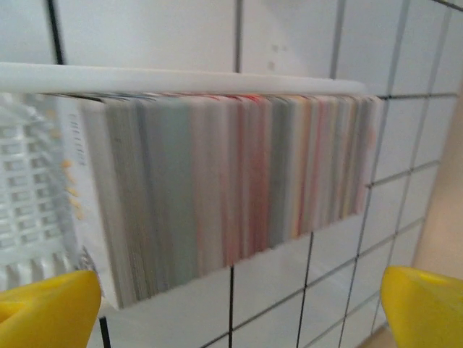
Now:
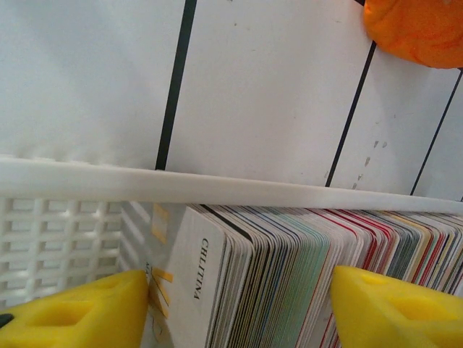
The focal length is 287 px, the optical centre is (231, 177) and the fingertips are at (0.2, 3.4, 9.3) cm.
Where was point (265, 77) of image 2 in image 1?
out of view
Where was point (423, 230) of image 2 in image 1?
[300, 99]
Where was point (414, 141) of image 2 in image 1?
[317, 42]
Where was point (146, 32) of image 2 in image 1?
out of view
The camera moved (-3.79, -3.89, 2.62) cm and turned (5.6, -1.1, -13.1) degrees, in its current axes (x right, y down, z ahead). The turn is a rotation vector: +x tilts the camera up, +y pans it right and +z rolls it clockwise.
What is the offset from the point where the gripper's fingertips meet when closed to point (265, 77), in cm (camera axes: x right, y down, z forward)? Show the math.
Same point in image 1: out of view, so can't triangulate
Estimated depth ≈ 12.0 cm
Right of the camera = (x - centre x) · depth / focal length = (265 - 231) · 12.0 / 287 = 1.4 cm
Down from the camera = (y - centre y) · depth / focal length = (77 - 177) · 12.0 / 287 = -4.2 cm
From the fingertips = (right, down, depth) - fingertips = (1.4, -4.2, 12.0) - (0.2, 3.4, 9.3) = (1.2, -7.6, 2.7) cm
Between the fingers? no
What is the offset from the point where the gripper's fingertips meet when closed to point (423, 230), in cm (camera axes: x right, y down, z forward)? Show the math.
Same point in image 1: (300, 99)
Lens distortion: small
With the camera's turn undone = (300, 99) rotated by (-5.6, 1.1, 13.1) degrees = (317, 146)
Parallax in x = 317 - 423 = -106 px
Pixels from centre = 317 - 231 = 86 px
Depth = (focal length · move right - pixels from centre · move ahead) / parallax = (287 · (-3.79) - 86 · 2.62) / (-106) = (-1087.73 - 225.32) / (-106) = -1313.05 / (-106) = 12.4 cm
Right of the camera = (x - centre x) · depth / focal length = (423 - 231) · 12.4 / 287 = 8.3 cm
Down from the camera = (y - centre y) · depth / focal length = (230 - 177) · 12.4 / 287 = 2.3 cm
From the fingertips = (right, down, depth) - fingertips = (8.3, 2.3, 12.4) - (0.2, 3.4, 9.3) = (8.1, -1.1, 3.1) cm
Between the fingers? no
